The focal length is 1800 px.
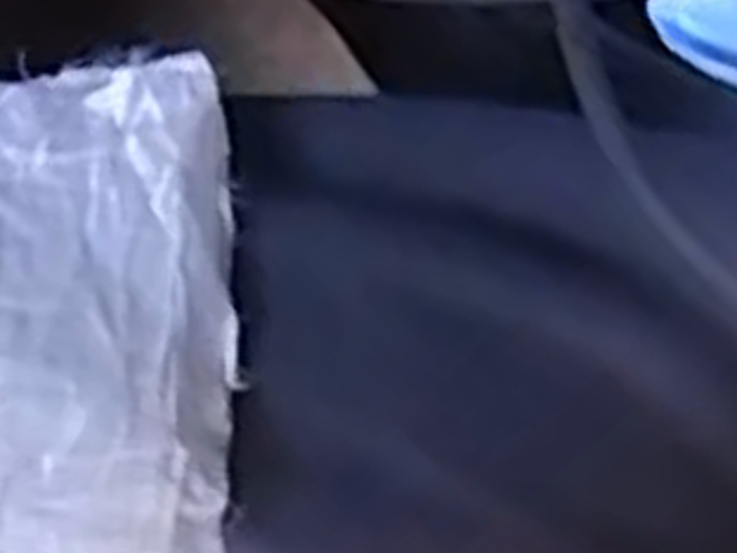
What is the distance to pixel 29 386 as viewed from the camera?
266 mm

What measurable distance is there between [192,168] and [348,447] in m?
0.053

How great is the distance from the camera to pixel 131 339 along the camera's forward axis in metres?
0.278

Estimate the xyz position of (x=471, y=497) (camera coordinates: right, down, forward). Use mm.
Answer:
(17, 38, 309)

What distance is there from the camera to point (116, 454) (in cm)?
27.0

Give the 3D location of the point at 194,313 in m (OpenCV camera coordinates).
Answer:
(-0.028, 0.006, 0.286)

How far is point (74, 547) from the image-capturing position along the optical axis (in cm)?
26.5

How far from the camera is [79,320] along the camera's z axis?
27.6cm

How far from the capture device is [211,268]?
0.291 m

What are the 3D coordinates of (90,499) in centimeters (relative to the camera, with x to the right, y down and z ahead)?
(-4.2, 3.4, 26.7)

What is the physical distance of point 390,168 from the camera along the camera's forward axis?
0.332 meters

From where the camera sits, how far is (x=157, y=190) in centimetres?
29.2

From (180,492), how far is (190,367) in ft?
0.068

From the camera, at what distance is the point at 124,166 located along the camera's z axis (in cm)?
29.3

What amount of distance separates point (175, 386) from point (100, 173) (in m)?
0.039
